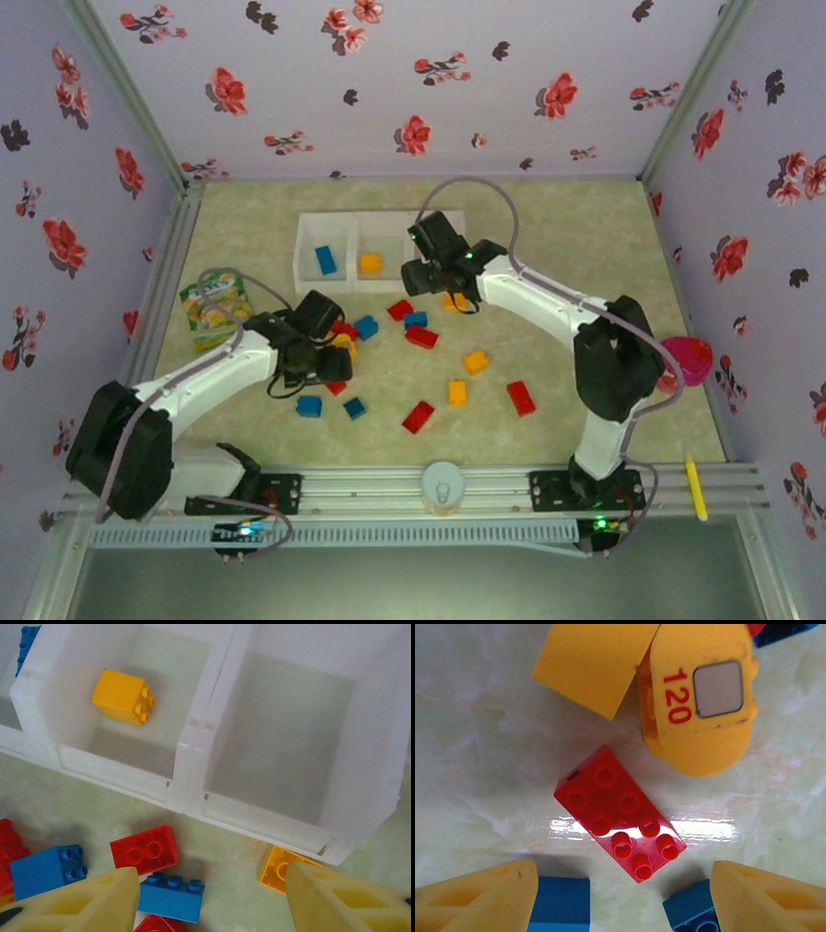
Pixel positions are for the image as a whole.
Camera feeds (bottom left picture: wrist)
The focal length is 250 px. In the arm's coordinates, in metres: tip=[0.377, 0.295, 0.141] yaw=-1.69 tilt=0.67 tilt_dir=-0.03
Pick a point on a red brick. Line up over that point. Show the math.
Red brick: pixel (144, 850)
Going straight down, the gripper lands at: (221, 854)
Gap right in the picture: about -0.061 m
Gap up in the picture: about 0.005 m
Picture right, in the arm's axes = (cos(yaw), sin(yaw)) = (cos(-1.69), sin(-1.69)) = (-0.119, -0.993)
Picture up, in the arm's axes = (-sin(yaw), cos(yaw)) = (0.993, -0.119)
Move = gap right * picture right + gap up * picture up = -0.061 * (-0.119, -0.993) + 0.005 * (0.993, -0.119) = (0.012, 0.060) m
Goal = tip + move = (0.377, 0.295) + (0.012, 0.060) = (0.389, 0.355) m
Length of the move = sqrt(0.012^2 + 0.060^2) = 0.061 m
Already lined up (within 0.02 m)? 0.061 >= 0.02, so no
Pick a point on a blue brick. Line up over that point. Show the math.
Blue brick: pixel (170, 896)
Going straight down, the gripper lands at: (221, 854)
Gap right in the picture: about -0.037 m
Gap up in the picture: about -0.028 m
Picture right, in the arm's axes = (cos(yaw), sin(yaw)) = (cos(-1.69), sin(-1.69)) = (-0.119, -0.993)
Picture up, in the arm's axes = (-sin(yaw), cos(yaw)) = (0.993, -0.119)
Move = gap right * picture right + gap up * picture up = -0.037 * (-0.119, -0.993) + (-0.028) * (0.993, -0.119) = (-0.023, 0.040) m
Goal = tip + move = (0.377, 0.295) + (-0.023, 0.040) = (0.354, 0.335) m
Length of the move = sqrt((-0.023)^2 + 0.040^2) = 0.046 m
Already lined up (within 0.02 m)? 0.046 >= 0.02, so no
